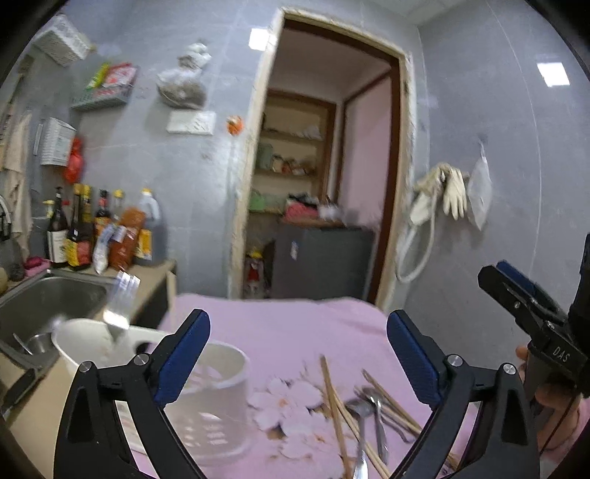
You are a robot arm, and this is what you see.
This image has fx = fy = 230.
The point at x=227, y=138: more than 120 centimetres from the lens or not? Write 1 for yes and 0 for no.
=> 0
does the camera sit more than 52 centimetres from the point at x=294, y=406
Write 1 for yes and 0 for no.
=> 0
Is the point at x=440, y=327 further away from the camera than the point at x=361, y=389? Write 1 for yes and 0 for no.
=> 1
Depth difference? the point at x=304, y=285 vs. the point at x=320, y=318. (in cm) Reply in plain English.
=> by 83.4 centimetres
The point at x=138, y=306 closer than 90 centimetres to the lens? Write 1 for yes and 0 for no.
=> 1
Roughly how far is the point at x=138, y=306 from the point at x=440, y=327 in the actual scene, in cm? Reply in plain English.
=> Somewhere around 108.2 centimetres.
